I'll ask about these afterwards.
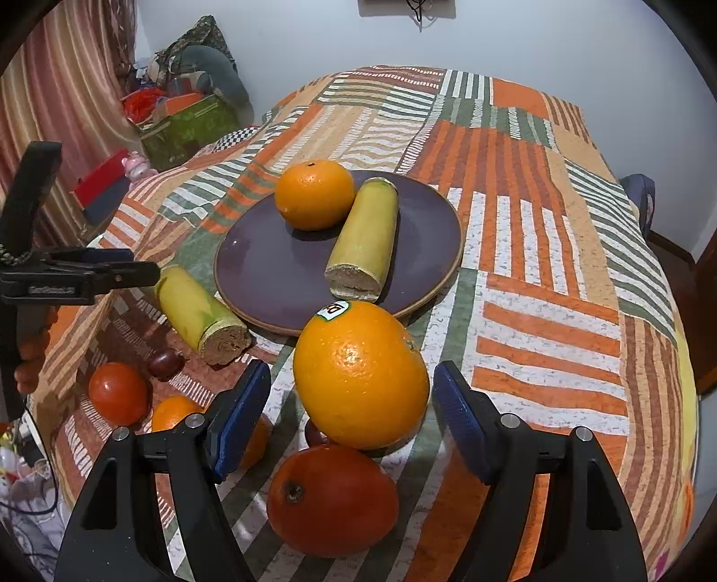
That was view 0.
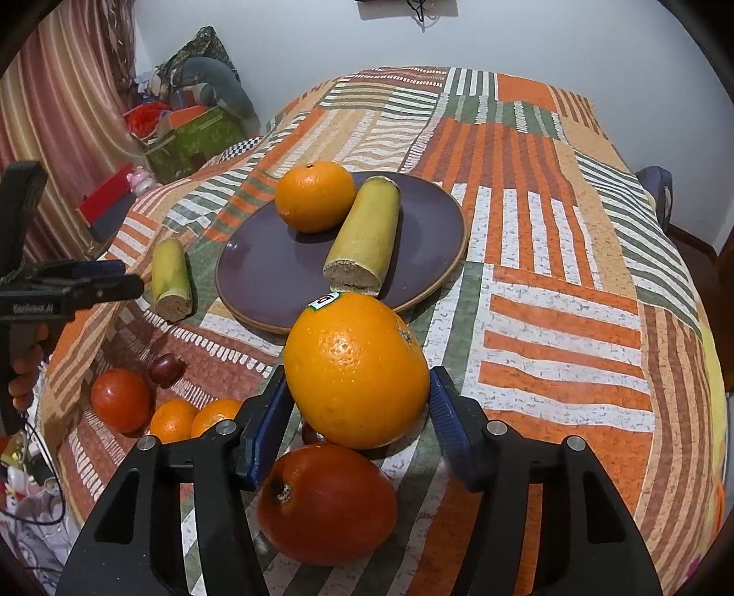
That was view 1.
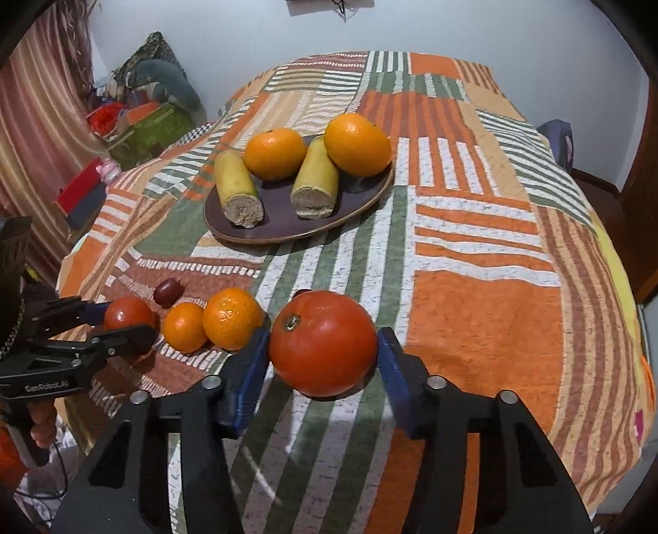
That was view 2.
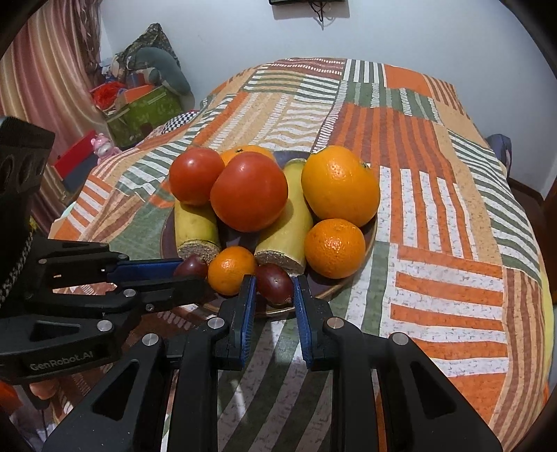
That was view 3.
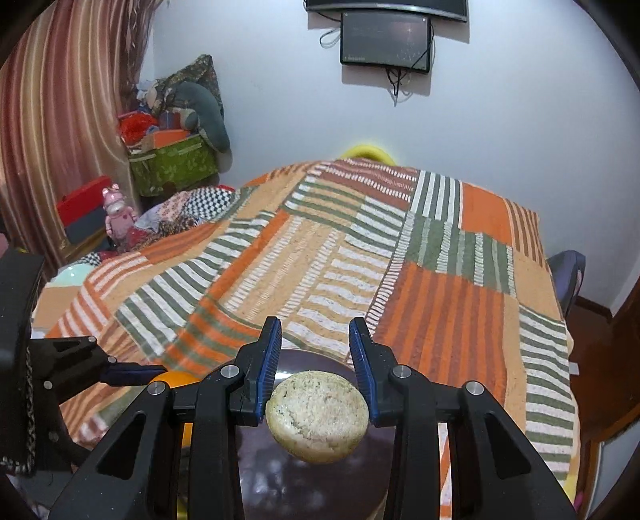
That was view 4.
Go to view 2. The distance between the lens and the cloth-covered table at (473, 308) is 128mm.
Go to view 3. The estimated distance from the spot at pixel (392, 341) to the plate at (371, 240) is 89mm.
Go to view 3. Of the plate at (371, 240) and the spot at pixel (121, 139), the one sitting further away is the spot at pixel (121, 139).
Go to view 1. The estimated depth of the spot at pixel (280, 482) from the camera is 76mm.
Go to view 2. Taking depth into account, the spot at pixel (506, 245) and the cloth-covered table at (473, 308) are 70mm apart.
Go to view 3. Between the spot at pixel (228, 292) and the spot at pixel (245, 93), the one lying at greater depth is the spot at pixel (245, 93).
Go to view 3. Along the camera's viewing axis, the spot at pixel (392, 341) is 62mm out.
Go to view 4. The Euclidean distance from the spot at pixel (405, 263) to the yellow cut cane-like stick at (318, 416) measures 299mm.
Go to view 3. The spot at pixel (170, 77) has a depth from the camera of 1078mm.
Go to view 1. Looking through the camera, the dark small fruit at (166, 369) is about 153mm away.
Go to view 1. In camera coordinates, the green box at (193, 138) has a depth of 1070mm.
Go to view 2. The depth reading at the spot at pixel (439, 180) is 205mm.
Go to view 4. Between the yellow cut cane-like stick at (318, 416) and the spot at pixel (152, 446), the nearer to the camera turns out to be the spot at pixel (152, 446).
